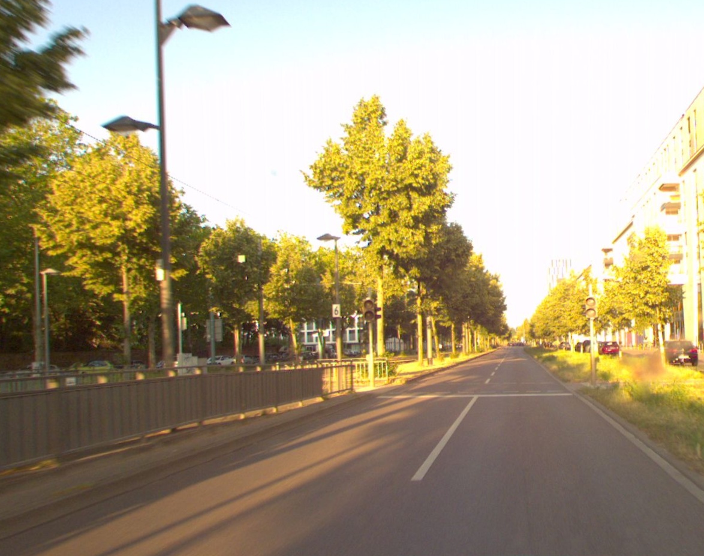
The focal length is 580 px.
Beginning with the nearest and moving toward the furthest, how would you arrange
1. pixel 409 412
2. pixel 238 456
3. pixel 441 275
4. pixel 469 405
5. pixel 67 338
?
pixel 238 456 < pixel 409 412 < pixel 469 405 < pixel 441 275 < pixel 67 338

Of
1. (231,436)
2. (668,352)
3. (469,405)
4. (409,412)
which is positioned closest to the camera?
(231,436)

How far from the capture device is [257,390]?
11.8 metres

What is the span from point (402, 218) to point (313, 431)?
13.2 meters

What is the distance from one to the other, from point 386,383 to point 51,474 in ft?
54.1

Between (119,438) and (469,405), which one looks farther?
(469,405)

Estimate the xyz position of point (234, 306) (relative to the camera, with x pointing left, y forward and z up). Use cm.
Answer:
(622, 3634, -169)

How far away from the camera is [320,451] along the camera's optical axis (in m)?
8.74

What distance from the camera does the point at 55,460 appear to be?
705cm

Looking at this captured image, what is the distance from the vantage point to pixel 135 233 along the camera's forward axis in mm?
26883

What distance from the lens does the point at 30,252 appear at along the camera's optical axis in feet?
150

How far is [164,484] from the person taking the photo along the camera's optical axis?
7.16 metres

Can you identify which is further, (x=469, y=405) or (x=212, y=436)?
(x=469, y=405)

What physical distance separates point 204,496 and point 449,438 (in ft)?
13.2

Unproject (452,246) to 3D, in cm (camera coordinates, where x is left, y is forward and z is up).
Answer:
(-584, 3303, 178)

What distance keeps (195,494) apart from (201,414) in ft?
10.9

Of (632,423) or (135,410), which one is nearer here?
(135,410)

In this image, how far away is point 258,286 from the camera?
38.8 metres

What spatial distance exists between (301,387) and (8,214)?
33101 millimetres

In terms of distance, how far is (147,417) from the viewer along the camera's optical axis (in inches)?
338

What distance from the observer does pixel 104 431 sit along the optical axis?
25.5 feet

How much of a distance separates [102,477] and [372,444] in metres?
3.58

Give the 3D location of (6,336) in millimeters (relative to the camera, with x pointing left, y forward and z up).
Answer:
(28478, 59629, -5343)
